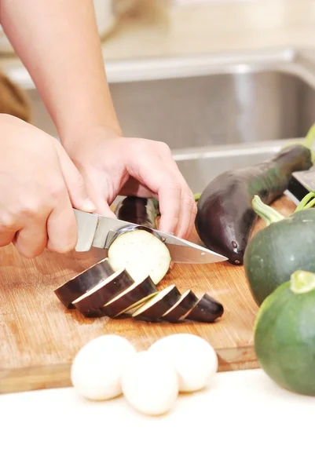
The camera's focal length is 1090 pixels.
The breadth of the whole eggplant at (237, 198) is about 2.1 inches.
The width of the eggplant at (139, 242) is 1.9 inches.
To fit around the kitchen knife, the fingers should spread 1.4 inches.
